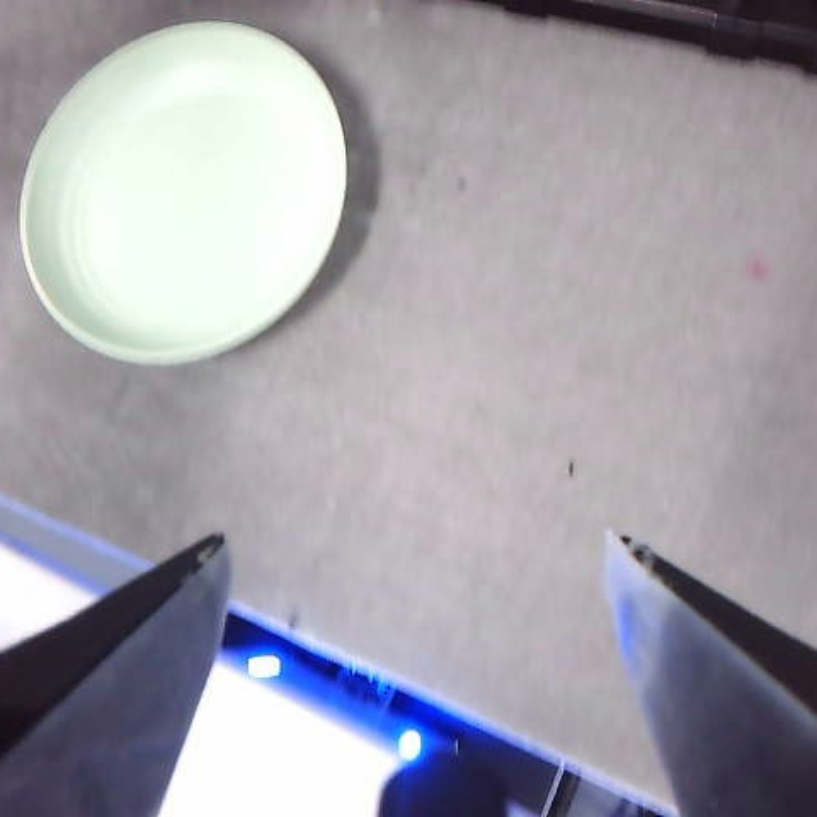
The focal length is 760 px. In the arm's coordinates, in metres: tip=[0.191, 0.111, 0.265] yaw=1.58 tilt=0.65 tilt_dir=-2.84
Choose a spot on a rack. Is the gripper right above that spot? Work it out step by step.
Rack: at (727, 26)
Where the gripper would land: (535, 588)
Error right in the image ~ 0.103 m
Error up in the image ~ 0.274 m
Image right, in the arm's axes = (cos(yaw), sin(yaw)) = (cos(1.58), sin(1.58)) = (-0.009, 1.000)
Image up, in the arm's axes = (-sin(yaw), cos(yaw)) = (-1.000, -0.009)
Move = error right * image right + error up * image up = 0.103 * (-0.009, 1.000) + 0.274 * (-1.000, -0.009) = (-0.275, 0.101) m
New position = tip + move = (0.191, 0.111) + (-0.275, 0.101) = (-0.084, 0.212) m
Distance to move = sqrt((-0.275)**2 + 0.101**2) = 0.293 m
Lined up (within 0.02 m)? 0.293 >= 0.02, so no
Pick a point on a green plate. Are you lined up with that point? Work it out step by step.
Green plate: at (182, 189)
Where the gripper would land: (535, 588)
Error right in the image ~ -0.204 m
Error up in the image ~ 0.229 m
Image right, in the arm's axes = (cos(yaw), sin(yaw)) = (cos(1.58), sin(1.58)) = (-0.009, 1.000)
Image up, in the arm's axes = (-sin(yaw), cos(yaw)) = (-1.000, -0.009)
Move = error right * image right + error up * image up = -0.204 * (-0.009, 1.000) + 0.229 * (-1.000, -0.009) = (-0.227, -0.206) m
New position = tip + move = (0.191, 0.111) + (-0.227, -0.206) = (-0.036, -0.095) m
Distance to move = sqrt((-0.227)**2 + (-0.206)**2) = 0.307 m
Lined up (within 0.02 m)? 0.307 >= 0.02, so no
